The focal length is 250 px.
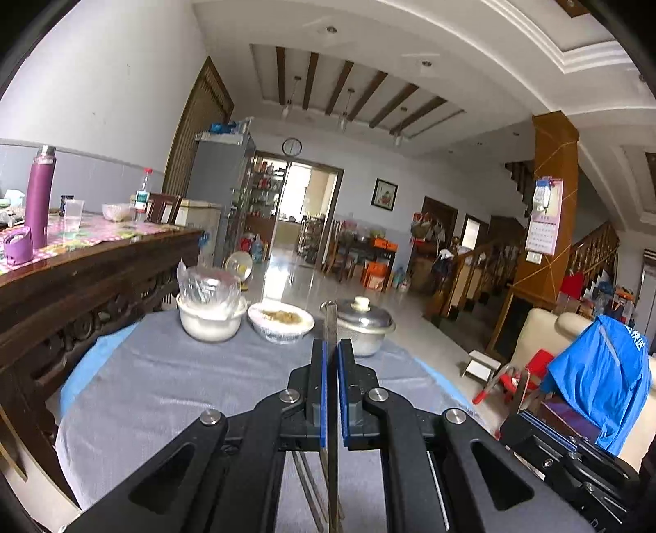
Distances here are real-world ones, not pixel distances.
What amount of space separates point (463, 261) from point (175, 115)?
3.820 meters

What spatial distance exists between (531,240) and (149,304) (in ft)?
8.833

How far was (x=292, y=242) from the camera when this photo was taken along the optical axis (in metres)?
5.223

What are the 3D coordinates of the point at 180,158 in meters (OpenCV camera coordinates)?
(-1.668, -1.396, 2.241)

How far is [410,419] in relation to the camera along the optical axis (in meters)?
0.063

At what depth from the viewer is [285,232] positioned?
514.1 cm

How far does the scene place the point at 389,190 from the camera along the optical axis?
4.805 metres

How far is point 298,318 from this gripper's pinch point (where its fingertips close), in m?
0.653

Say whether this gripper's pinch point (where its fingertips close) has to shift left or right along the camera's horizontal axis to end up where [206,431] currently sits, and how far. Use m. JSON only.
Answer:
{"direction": "left", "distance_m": 0.034}

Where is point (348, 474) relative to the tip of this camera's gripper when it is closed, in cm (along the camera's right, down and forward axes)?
(3.1, 24.6, 15.5)

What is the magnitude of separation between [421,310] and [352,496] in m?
3.792

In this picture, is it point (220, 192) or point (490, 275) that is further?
point (490, 275)

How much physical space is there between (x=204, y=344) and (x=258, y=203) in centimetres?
449.3

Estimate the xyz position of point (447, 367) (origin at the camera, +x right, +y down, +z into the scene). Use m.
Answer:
(1.065, 0.764, 1.973)

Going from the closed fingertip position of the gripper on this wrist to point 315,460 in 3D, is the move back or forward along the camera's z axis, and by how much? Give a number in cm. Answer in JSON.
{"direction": "forward", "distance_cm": 17.3}

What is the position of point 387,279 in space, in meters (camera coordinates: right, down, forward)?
(1.086, -0.035, 4.504)

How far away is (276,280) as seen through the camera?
137.13 inches

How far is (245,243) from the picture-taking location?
13.885ft

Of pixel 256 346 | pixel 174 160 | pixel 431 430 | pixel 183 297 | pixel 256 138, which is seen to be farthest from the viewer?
pixel 256 138

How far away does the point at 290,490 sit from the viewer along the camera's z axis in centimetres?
24.0

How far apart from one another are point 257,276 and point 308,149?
2742mm

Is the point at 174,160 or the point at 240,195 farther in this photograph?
the point at 240,195

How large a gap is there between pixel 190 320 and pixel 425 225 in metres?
5.278

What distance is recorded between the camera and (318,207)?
5007 mm

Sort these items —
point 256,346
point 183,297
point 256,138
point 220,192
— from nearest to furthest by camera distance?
point 183,297
point 256,346
point 220,192
point 256,138

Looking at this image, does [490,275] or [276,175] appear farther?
[276,175]

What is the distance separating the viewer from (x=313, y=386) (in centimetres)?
8.2
